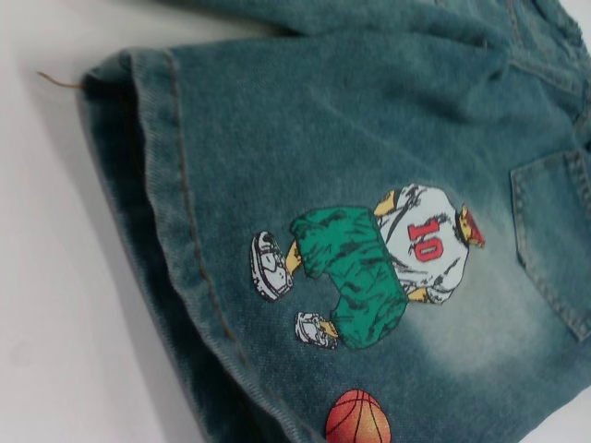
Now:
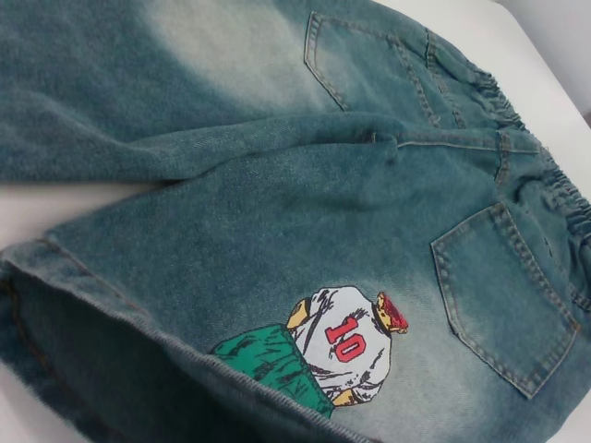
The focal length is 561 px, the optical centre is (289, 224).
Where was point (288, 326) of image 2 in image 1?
[375, 212]
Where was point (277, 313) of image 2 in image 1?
[368, 196]
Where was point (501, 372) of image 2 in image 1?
[558, 310]
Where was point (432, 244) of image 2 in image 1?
[511, 172]
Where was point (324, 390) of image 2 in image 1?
[401, 283]
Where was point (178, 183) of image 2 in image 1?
[296, 36]
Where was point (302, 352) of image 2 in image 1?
[385, 241]
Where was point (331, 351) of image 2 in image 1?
[411, 247]
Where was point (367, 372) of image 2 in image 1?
[441, 276]
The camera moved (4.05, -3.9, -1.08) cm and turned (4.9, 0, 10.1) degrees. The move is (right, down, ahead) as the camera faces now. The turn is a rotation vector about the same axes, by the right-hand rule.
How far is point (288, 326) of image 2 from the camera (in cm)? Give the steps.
Same point in image 1: (375, 212)
Lens distortion: small
With the camera's turn undone = (375, 212) rotated by (-4.9, 0, -10.1) degrees = (376, 245)
Parallax in x = 376 − 288 = 88 px
Pixels from centre = 376 − 289 = 87 px
Depth = (focal length × move right − pixels from centre × move ahead) / parallax = (561 × 4.05 − 87 × (-1.08)) / 88 = (2272.05 − (-93.96)) / 88 = 2366.01 / 88 = 26.9 cm
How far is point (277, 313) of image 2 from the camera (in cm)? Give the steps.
Same point in image 1: (368, 196)
Lens distortion: small
With the camera's turn undone = (368, 196) rotated by (-4.9, 0, -10.1) degrees = (366, 230)
Parallax in x = 366 − 277 = 89 px
Pixels from centre = 366 − 289 = 77 px
Depth = (focal length × move right − pixels from centre × move ahead) / parallax = (561 × 4.05 − 77 × (-1.08)) / 89 = (2272.05 − (-83.16)) / 89 = 2355.21 / 89 = 26.5 cm
